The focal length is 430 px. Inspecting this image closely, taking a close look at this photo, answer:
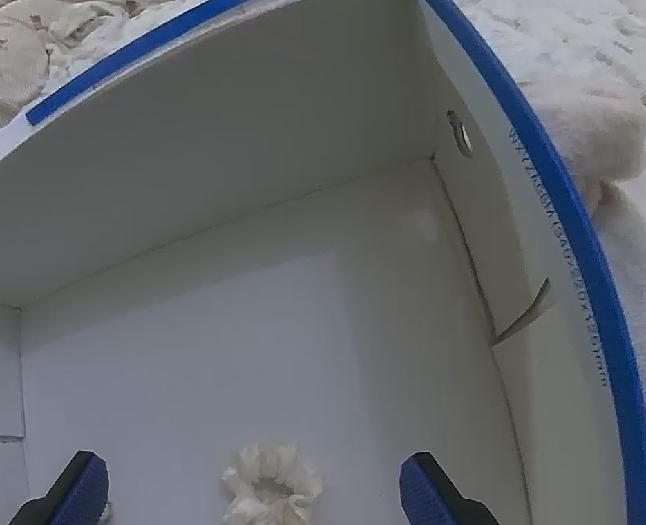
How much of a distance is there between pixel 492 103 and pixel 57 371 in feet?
0.966

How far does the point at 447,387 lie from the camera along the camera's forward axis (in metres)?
0.188

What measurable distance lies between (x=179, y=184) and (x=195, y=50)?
8.3 cm

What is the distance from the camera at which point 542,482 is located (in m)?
0.140

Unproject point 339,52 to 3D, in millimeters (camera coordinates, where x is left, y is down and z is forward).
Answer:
(-9, -85, 156)

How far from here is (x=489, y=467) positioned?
170 millimetres

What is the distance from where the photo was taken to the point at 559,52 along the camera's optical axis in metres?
0.342

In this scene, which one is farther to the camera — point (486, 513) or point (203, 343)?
point (203, 343)

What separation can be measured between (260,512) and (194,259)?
0.489 ft

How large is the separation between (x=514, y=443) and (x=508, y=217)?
4.06 inches

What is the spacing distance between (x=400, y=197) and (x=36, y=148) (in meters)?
0.181

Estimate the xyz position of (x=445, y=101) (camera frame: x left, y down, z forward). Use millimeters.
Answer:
(-58, -76, 182)

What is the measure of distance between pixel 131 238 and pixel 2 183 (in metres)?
0.091

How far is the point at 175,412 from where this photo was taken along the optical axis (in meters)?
0.215

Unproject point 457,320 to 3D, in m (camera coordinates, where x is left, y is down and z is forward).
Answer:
(-0.065, 0.026, 0.197)

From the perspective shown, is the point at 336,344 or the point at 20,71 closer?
the point at 336,344

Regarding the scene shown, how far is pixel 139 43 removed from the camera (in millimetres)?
336

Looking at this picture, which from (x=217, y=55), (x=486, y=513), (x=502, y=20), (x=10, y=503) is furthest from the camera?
(x=502, y=20)

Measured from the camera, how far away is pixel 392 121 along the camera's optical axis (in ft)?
0.655

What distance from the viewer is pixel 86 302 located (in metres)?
0.259

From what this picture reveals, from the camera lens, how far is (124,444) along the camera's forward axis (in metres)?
0.214

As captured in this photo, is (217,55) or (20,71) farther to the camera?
(20,71)

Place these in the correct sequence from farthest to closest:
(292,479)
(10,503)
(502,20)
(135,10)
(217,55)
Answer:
(135,10)
(502,20)
(10,503)
(292,479)
(217,55)
